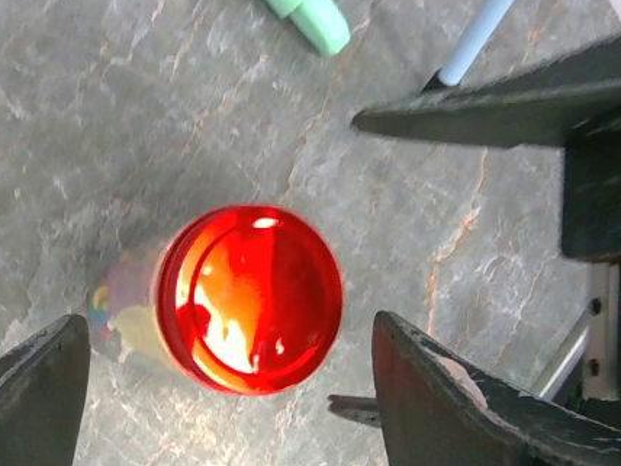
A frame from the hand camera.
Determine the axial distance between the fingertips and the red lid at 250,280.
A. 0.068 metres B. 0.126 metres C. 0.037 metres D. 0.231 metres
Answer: C. 0.037 metres
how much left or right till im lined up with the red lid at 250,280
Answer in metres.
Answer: Right: 0.007 metres
